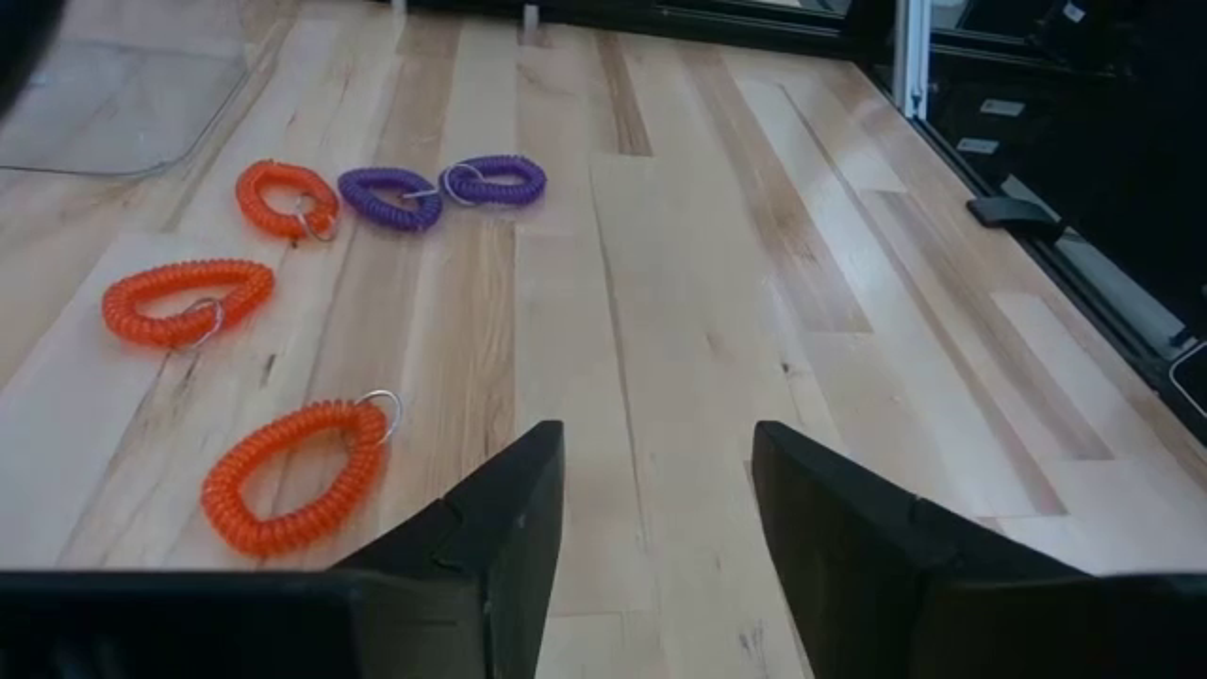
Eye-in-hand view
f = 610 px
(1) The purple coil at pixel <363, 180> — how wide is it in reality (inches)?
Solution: It's about 2.2 in across.
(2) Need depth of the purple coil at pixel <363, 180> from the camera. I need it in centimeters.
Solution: 32.2 cm, roughly.
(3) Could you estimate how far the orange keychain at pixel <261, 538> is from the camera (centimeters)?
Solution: Maybe 18.8 cm.
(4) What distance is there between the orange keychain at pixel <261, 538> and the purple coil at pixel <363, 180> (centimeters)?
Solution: It comes to 20.0 cm.
